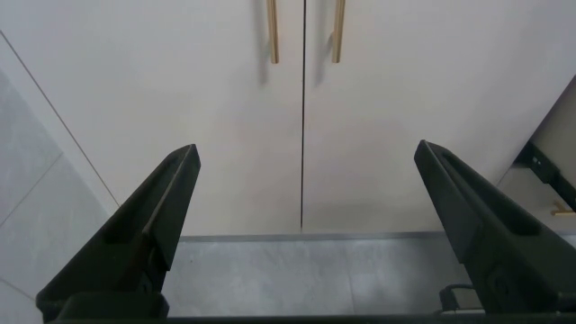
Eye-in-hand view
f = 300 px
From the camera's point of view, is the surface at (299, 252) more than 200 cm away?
No
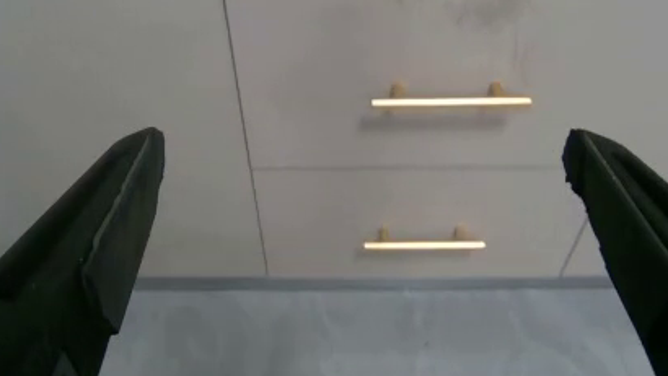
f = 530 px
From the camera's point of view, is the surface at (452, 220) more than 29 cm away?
Yes
